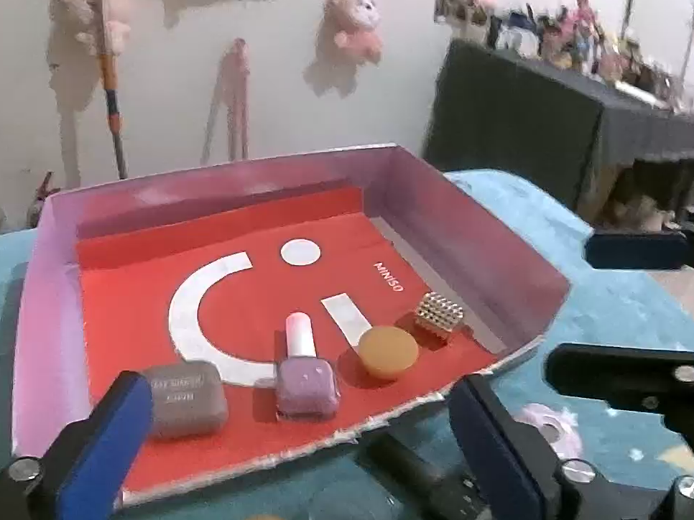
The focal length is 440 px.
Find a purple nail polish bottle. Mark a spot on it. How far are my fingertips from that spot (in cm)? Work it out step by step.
Where the fingertips would meet: at (296, 376), depth ≈ 13.1 cm
Purple nail polish bottle: at (307, 386), depth ≈ 23.7 cm
Forward = object depth - fingertip depth = 23.7 - 13.1 = 10.6 cm
Right of the fingertips ≈ 0.6 cm
Down from the fingertips ≈ 3.5 cm
Distance = sqrt(forward^2 + right^2 + down^2) = sqrt(10.6^2 + 0.6^2 + 3.5^2) = 11.2 cm
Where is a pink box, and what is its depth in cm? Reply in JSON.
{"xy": [511, 292], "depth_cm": 30.0}
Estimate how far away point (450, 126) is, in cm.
150.6
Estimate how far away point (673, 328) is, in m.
0.306
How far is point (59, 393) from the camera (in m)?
0.216
